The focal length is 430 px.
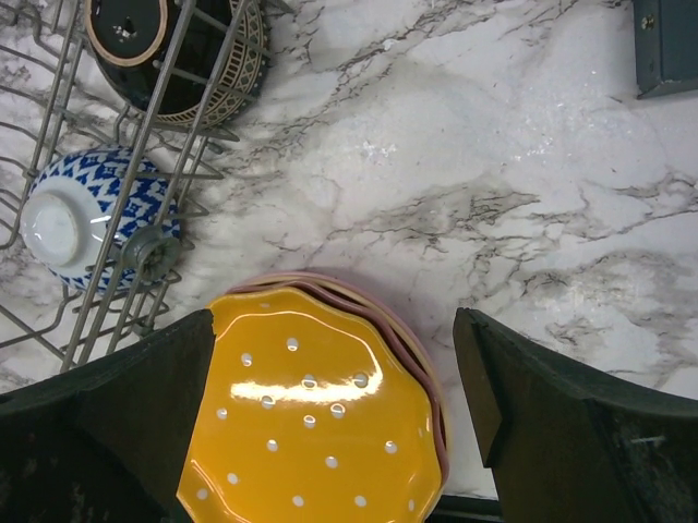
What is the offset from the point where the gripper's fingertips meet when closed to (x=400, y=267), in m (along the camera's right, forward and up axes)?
(0.038, 0.136, 0.018)

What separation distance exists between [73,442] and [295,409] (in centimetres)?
21.0

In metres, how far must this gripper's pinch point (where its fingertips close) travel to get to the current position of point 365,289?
0.15

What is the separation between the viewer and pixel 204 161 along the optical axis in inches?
12.36

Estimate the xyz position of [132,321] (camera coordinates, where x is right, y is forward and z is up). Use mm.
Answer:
(-184, 356, -48)

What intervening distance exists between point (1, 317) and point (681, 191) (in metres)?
0.56

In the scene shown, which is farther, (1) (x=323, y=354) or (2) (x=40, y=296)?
(2) (x=40, y=296)

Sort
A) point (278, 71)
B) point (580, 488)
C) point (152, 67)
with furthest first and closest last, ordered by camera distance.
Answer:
point (278, 71) → point (152, 67) → point (580, 488)

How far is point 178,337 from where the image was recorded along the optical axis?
11.9 centimetres

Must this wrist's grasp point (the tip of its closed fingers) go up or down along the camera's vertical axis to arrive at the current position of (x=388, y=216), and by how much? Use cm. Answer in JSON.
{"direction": "up", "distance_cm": 5.1}

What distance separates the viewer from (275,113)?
0.952ft

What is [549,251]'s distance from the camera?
0.26 meters

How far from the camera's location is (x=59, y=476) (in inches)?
2.83

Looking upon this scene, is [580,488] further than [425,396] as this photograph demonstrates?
No

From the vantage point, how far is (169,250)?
0.931ft

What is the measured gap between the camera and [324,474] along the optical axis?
0.28m

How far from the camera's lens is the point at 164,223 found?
27.9 centimetres

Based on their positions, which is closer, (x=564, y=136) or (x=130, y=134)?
(x=564, y=136)

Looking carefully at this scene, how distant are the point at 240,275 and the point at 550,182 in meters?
0.22

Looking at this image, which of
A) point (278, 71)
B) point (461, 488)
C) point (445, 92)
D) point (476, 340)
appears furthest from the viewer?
point (461, 488)

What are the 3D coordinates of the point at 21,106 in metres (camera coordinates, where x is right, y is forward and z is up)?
(-0.279, 0.355, 0.133)

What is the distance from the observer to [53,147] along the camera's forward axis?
1.158 feet

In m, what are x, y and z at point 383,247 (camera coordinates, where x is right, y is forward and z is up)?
(0.021, 0.286, 0.011)

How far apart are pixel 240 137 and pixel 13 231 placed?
0.25 meters

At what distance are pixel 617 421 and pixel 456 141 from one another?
22.3 cm

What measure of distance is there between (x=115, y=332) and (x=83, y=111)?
7.05 inches

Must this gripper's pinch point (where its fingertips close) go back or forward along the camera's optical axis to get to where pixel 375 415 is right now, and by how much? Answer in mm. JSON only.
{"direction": "forward", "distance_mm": 110}
